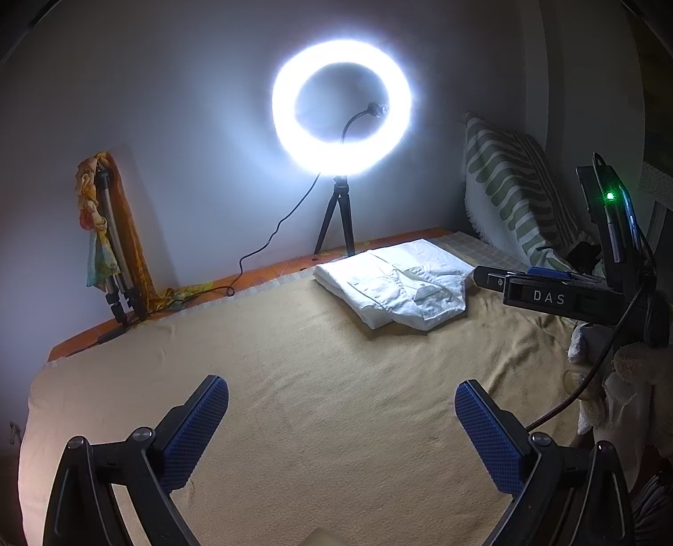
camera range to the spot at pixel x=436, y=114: 66.6 cm
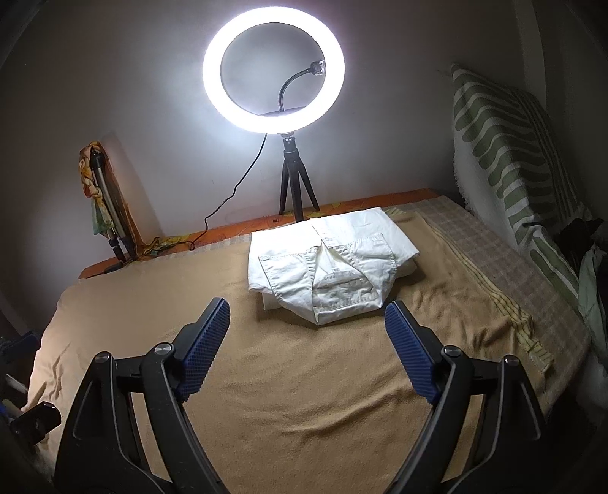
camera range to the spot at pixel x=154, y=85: 33.5 cm
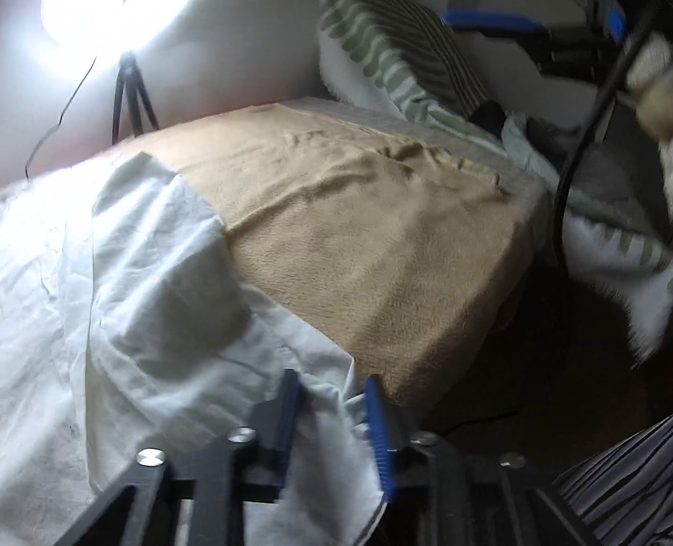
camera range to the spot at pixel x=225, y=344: 12.8 cm
